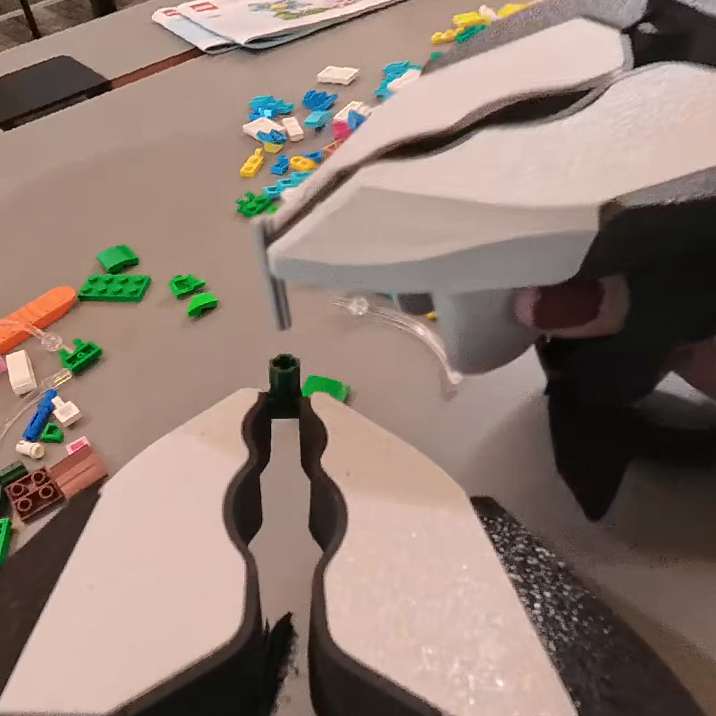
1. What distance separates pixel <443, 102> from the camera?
~13.1 centimetres
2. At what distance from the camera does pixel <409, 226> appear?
~10.8 centimetres
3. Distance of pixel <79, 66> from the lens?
~49.8 centimetres
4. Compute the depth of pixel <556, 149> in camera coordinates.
~11.3 centimetres
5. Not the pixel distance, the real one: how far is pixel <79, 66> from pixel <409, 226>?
~50.6 centimetres
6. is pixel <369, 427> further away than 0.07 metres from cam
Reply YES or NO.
YES
